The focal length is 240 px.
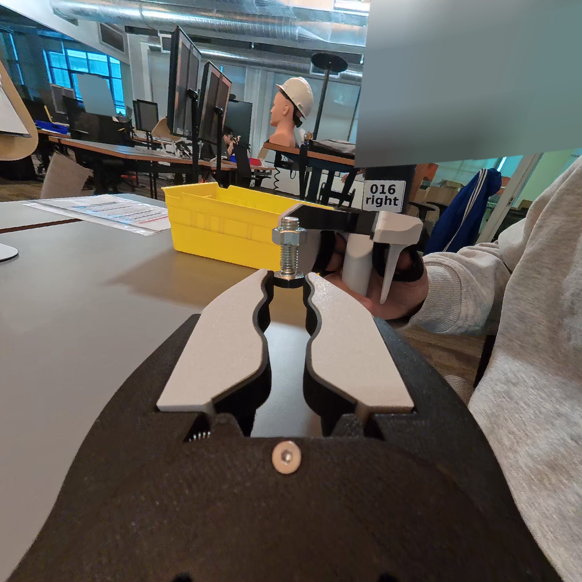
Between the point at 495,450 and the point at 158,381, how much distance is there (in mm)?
248

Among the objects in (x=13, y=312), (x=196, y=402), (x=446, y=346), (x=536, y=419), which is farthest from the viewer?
(x=446, y=346)

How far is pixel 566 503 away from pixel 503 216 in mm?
4155

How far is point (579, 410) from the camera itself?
0.165 m

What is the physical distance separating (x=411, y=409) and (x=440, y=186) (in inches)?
179.29

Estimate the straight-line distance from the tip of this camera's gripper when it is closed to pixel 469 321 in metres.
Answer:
0.245

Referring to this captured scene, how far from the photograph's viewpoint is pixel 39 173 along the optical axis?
11.983 feet

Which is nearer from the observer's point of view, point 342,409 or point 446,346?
point 342,409

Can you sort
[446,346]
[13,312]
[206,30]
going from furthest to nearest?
[206,30], [446,346], [13,312]

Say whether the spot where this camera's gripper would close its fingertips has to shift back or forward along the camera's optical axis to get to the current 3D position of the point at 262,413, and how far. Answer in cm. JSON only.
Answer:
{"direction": "forward", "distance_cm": 4.7}

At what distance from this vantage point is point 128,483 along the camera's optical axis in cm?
4.6

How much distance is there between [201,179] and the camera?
3.426 m

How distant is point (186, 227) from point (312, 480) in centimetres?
41.8

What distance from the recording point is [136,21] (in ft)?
14.603

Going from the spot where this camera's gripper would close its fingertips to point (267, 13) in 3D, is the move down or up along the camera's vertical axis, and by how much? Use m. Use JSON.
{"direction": "up", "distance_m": 4.238}

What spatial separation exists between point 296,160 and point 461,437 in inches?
72.50

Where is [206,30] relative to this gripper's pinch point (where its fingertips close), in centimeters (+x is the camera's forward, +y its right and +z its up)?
(416.9, -149.0, 458.7)

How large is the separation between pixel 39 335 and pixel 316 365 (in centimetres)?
27.4

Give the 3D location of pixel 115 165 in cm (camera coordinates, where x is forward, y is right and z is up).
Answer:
(210.4, -150.9, 107.8)

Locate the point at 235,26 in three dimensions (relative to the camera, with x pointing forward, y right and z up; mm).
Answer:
(4107, -930, 4449)

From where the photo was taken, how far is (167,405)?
0.064 meters

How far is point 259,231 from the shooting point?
1.252ft

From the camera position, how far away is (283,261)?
13.1cm

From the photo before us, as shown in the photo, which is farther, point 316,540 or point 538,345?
point 538,345

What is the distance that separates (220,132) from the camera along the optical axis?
132.3 centimetres

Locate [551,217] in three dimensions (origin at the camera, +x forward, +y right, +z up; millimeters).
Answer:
(210, 224, 63)

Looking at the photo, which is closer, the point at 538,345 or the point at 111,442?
the point at 111,442
